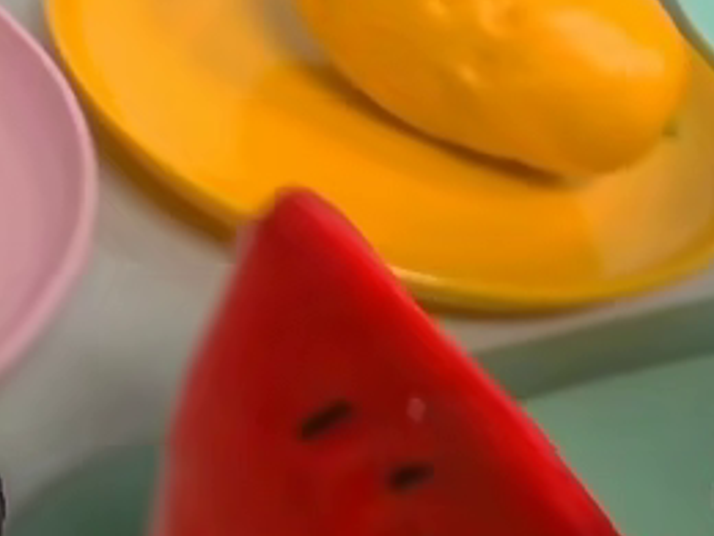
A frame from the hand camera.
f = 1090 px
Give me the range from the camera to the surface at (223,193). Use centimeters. 24.0
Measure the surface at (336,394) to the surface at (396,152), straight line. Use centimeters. 16.2
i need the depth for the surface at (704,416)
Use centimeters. 24.0
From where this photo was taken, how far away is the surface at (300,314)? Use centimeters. 13.2
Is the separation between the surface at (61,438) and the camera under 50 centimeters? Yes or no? yes
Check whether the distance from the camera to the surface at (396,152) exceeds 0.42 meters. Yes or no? no
